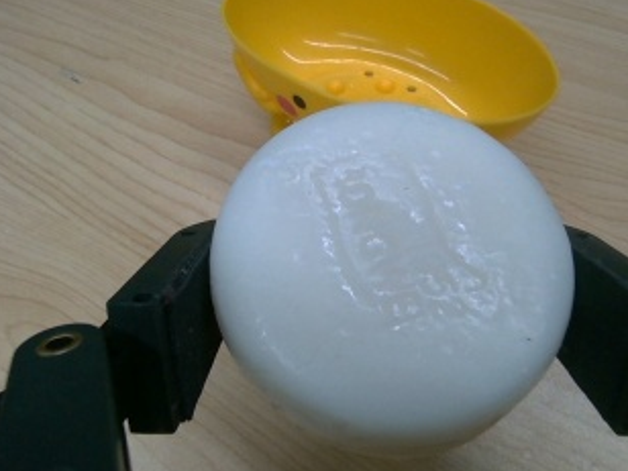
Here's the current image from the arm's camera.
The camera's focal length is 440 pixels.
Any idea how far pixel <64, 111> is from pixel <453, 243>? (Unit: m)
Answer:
Approx. 0.222 meters.
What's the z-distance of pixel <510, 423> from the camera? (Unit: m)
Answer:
Approx. 0.138 meters.
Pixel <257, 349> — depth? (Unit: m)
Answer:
Approx. 0.071 meters.
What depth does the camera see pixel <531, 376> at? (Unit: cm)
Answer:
Approx. 6.7 centimeters.
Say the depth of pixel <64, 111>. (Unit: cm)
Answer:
Approx. 22.6 centimeters.
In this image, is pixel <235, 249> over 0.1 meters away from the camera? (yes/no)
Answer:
No.
